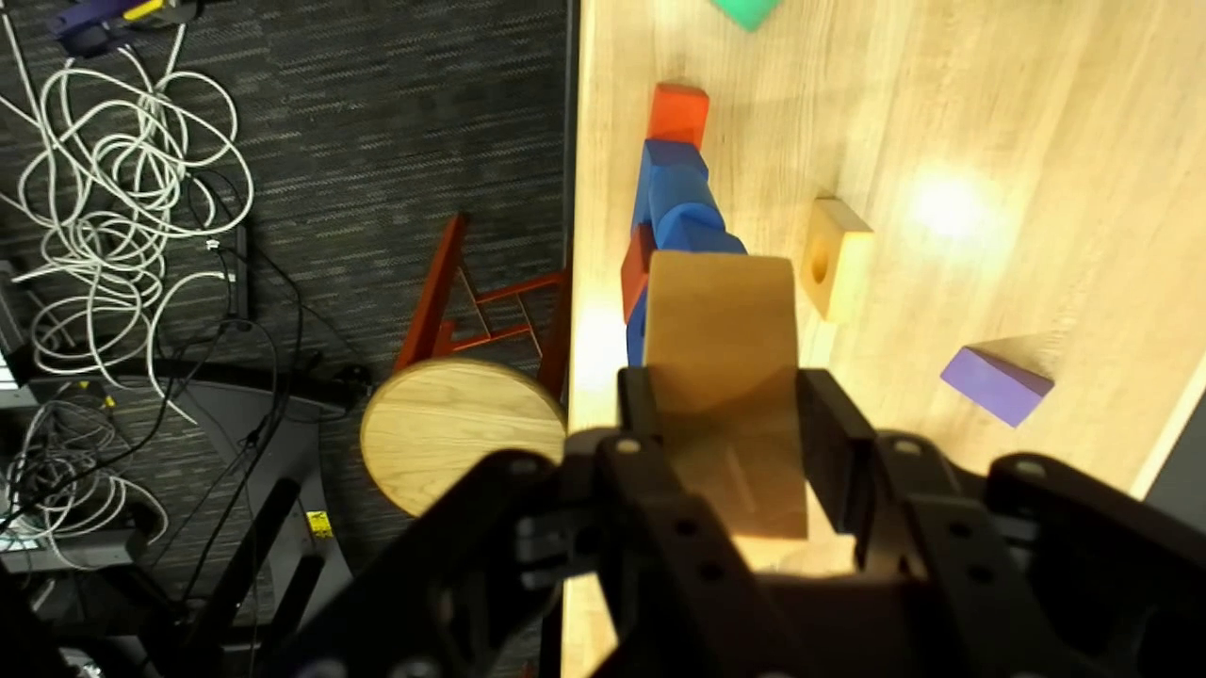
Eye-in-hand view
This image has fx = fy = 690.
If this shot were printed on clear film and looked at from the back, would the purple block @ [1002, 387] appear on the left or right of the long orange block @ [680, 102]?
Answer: left
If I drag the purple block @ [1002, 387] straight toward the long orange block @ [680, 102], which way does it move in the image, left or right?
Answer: left
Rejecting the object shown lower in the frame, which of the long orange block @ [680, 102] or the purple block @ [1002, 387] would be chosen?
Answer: the long orange block
